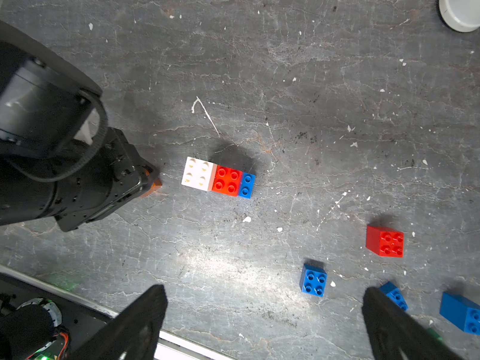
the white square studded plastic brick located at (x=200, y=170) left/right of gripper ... Left
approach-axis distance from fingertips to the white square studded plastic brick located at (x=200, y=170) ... 152 millimetres
